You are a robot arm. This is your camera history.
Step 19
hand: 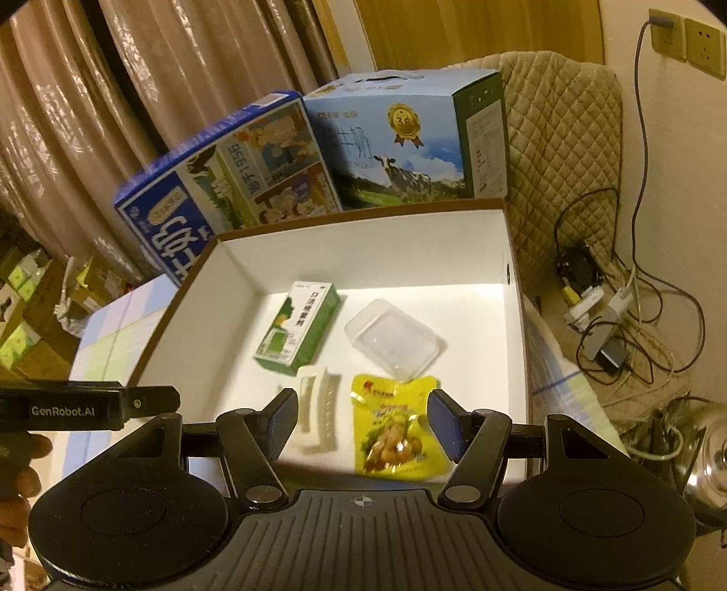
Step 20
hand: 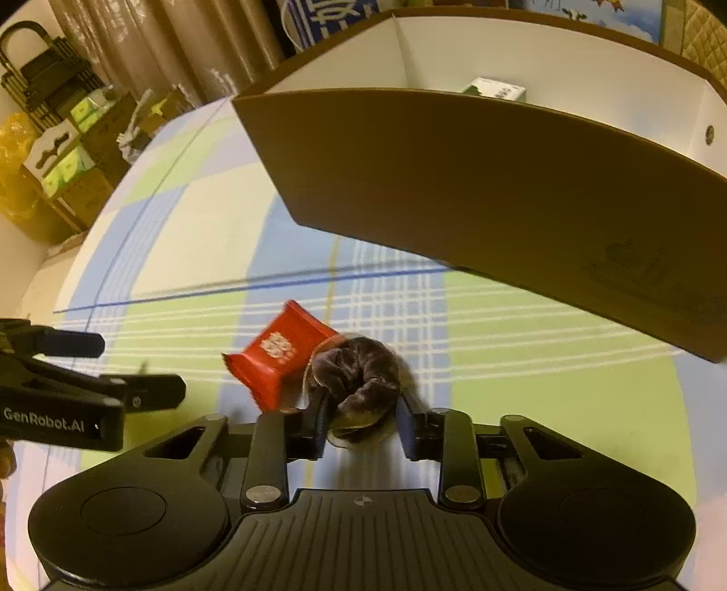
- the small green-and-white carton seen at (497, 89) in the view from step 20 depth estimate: 26.4 cm
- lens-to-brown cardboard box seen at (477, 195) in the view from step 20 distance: 15.0 cm
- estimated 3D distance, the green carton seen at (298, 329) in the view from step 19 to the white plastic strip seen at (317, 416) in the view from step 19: 10.1 cm
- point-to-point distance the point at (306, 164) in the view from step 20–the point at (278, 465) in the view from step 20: 17.7 cm
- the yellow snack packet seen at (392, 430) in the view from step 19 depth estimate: 28.3 cm
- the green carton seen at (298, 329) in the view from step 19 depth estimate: 37.0 cm
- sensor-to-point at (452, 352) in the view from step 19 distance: 33.6 cm
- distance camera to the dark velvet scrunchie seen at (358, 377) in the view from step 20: 14.0 cm
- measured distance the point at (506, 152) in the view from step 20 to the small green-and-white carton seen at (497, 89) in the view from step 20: 22.4 cm
